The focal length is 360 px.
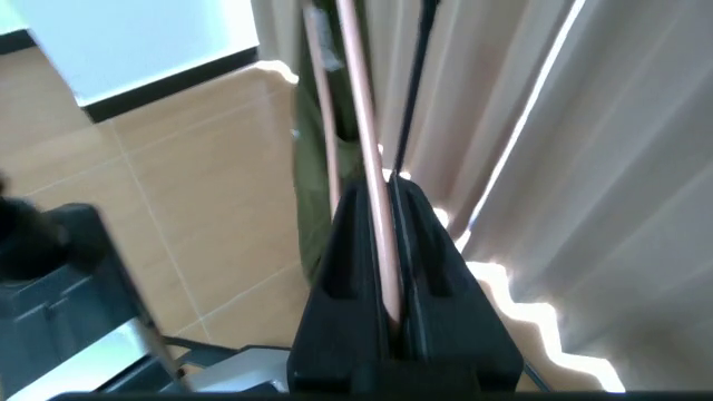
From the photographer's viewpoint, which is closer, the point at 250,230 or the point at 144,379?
the point at 144,379

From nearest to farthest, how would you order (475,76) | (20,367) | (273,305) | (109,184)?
(20,367) < (475,76) < (273,305) < (109,184)

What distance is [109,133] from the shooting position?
5.002 ft

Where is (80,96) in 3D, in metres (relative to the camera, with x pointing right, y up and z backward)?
(-1.135, 0.437, -1.475)

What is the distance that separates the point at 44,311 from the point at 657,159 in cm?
86.4

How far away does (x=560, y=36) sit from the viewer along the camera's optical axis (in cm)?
58.1

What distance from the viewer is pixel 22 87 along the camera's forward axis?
67.92 inches

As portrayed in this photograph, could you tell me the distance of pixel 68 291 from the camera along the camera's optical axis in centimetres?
41.6

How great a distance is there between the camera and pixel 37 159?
1.455 metres

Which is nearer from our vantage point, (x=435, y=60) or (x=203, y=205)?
(x=435, y=60)

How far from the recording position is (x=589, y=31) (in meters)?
0.530

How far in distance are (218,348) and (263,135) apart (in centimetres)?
84.0

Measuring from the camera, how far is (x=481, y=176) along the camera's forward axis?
2.926 feet

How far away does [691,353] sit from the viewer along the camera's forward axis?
708 mm

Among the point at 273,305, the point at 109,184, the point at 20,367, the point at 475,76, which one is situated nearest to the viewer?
the point at 20,367

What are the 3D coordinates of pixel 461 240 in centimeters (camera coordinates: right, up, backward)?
(33.7, -12.1, -113.2)

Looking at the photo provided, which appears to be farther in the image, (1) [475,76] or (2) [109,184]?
(2) [109,184]

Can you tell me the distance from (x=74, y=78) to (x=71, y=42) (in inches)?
5.83

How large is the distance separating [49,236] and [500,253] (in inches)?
38.38

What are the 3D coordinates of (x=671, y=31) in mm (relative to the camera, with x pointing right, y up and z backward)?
(410, 220, -460)

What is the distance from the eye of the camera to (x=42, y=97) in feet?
5.503

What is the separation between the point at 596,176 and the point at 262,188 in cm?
103.2

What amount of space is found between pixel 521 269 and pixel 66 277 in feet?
3.240
